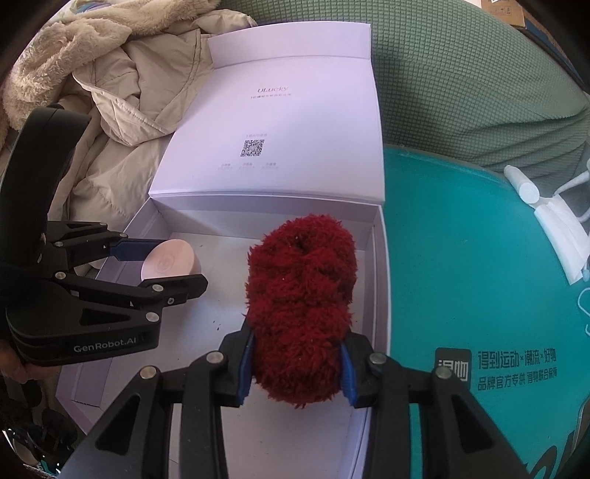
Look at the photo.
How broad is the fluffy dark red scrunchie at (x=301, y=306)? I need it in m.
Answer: 0.051 m.
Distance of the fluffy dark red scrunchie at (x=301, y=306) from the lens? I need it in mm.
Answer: 100 mm.
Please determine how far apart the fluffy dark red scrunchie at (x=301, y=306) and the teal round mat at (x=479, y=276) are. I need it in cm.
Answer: 19.5 cm.
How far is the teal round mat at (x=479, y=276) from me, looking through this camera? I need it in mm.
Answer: 168 mm.
